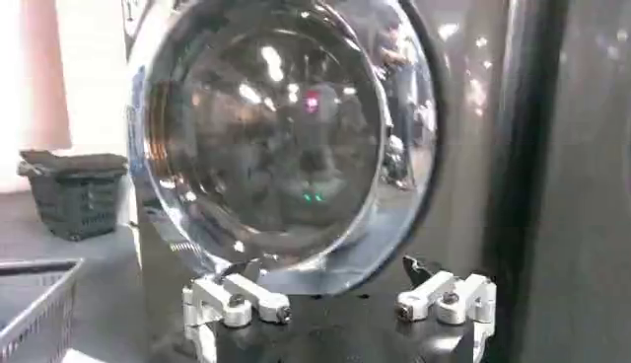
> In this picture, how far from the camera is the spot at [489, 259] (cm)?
39.9 cm.
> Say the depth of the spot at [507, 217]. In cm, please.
38.6 cm.
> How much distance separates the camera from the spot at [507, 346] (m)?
0.407 m.
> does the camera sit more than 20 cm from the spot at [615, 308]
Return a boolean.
True
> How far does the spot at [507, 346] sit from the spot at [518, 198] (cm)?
18.9 cm.
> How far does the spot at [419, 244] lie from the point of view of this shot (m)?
0.416 m.
